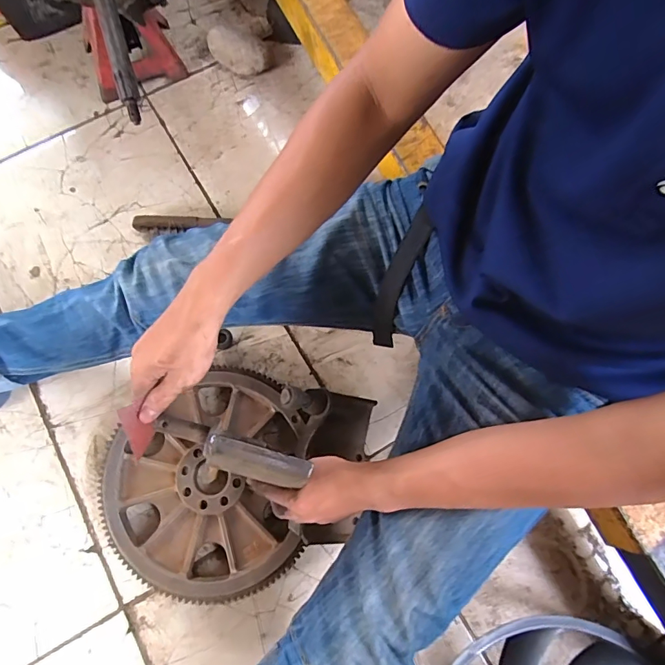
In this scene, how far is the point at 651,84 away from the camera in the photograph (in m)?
0.221

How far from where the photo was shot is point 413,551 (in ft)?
1.382

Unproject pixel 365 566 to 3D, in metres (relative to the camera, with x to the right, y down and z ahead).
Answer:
(0.033, 0.240, 0.439)

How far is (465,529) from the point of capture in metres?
0.412

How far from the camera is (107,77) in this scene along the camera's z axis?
0.823 meters

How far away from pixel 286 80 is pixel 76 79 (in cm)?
42.3

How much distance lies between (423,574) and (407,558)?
2.0 centimetres

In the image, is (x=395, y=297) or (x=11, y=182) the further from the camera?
(x=11, y=182)

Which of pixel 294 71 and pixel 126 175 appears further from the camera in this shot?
pixel 294 71

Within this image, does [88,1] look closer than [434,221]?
No

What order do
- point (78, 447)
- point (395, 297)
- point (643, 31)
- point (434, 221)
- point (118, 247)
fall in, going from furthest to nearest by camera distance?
point (118, 247) → point (78, 447) → point (395, 297) → point (434, 221) → point (643, 31)

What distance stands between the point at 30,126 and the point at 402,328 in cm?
81.2

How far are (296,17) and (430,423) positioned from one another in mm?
693

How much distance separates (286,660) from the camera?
0.449m

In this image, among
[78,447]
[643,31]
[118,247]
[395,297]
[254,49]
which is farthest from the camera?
[254,49]

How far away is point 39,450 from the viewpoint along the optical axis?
64.7 centimetres

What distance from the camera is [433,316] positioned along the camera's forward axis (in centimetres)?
44.1

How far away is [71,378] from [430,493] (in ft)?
1.950

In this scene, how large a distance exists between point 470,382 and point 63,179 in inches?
31.40

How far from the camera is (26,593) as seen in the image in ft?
1.936

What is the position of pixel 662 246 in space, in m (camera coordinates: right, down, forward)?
(0.177, -0.046, 0.245)

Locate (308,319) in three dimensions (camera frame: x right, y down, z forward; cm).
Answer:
(-3.1, -1.6, 54.2)

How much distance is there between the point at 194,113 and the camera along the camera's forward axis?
0.851 m
